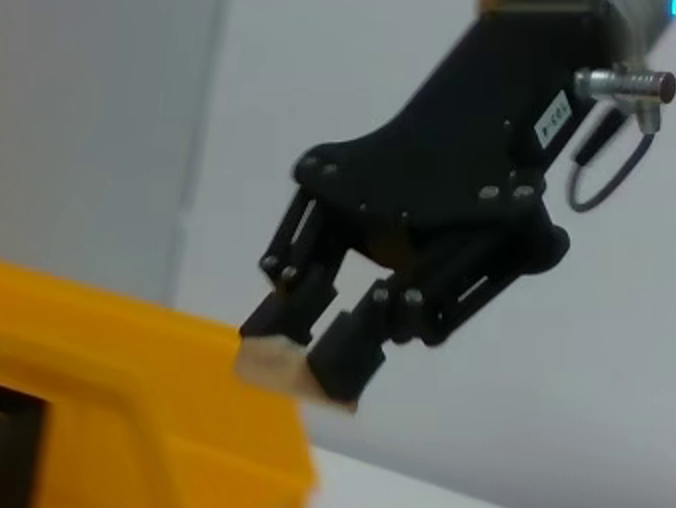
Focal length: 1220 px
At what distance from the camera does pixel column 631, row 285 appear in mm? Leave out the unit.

870

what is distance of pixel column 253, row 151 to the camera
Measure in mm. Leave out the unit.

936

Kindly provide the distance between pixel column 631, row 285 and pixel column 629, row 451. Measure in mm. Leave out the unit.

116

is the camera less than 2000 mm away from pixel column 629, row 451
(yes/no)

yes

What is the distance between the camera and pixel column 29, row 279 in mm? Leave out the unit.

629

